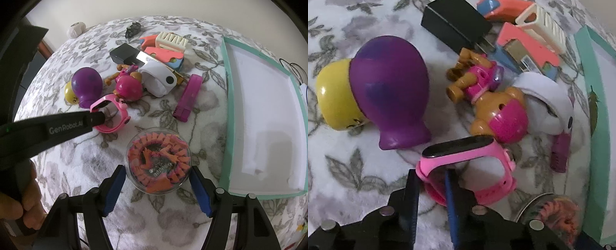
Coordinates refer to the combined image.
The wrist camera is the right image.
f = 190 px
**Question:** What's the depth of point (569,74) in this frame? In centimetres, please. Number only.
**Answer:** 20.5

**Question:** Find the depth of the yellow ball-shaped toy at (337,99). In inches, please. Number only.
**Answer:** 3.4

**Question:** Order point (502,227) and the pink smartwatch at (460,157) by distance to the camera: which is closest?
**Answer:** point (502,227)

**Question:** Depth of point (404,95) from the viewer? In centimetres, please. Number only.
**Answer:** 9.2

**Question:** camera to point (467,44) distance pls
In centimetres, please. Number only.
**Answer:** 14.4

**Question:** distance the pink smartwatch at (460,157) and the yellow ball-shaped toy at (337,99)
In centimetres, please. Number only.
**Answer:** 7.7

